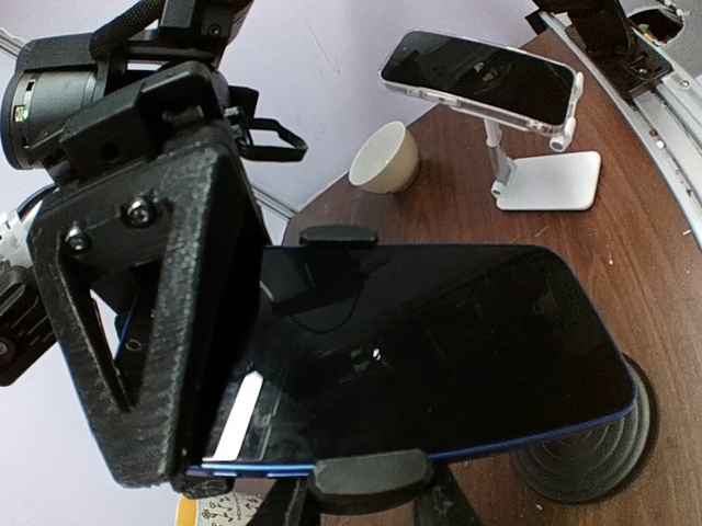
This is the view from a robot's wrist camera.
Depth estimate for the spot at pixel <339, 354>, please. Looks like 0.087 m.
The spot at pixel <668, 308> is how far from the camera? Approximately 0.197 m.
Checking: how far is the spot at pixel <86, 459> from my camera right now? That's 0.439 m.
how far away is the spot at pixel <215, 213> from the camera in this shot Its depth is about 0.077 m.
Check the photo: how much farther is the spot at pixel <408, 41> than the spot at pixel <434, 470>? That's about 0.188 m.
